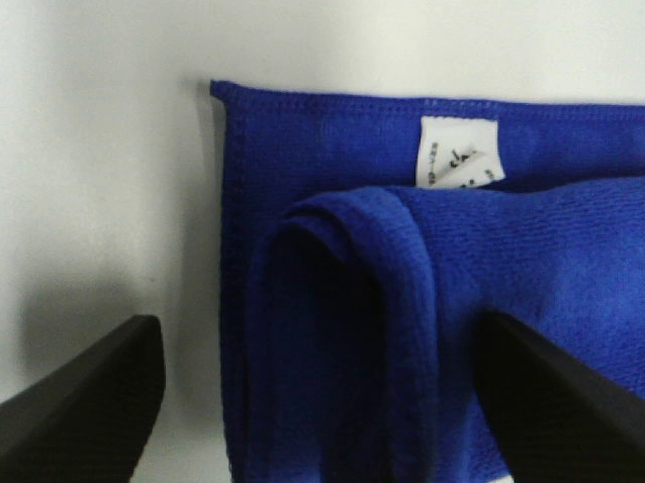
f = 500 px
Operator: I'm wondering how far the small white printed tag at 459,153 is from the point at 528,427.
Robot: The estimated distance from the small white printed tag at 459,153 to the point at 528,427 is 7.7 cm.
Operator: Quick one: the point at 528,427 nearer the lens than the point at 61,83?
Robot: Yes
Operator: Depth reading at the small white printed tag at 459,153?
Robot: The camera sees the small white printed tag at 459,153 at a depth of 14.5 cm.
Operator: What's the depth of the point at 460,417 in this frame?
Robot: Judging by eye, the point at 460,417 is 12.0 cm from the camera.
